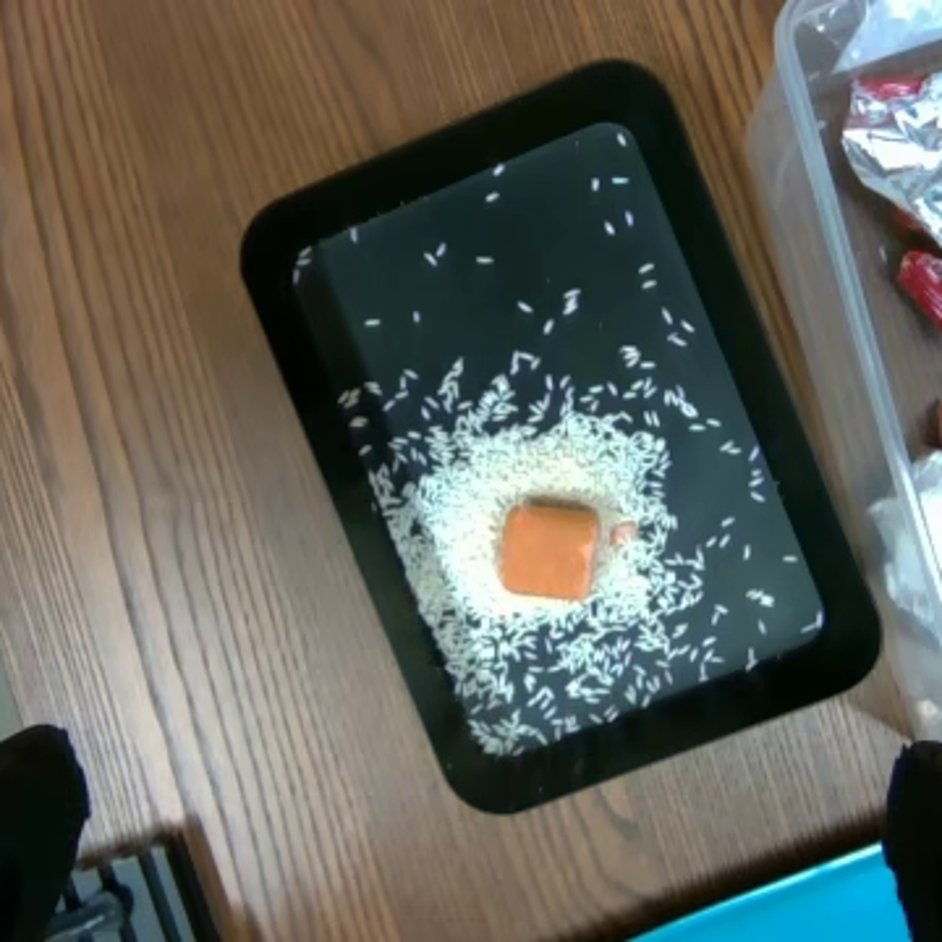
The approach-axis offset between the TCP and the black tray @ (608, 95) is 331 mm.
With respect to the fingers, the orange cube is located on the right.
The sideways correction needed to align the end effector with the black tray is 53 mm to the right.
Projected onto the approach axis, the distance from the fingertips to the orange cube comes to 237 mm.
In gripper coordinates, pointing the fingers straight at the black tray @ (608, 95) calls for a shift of 53 mm to the right and 58 mm up.
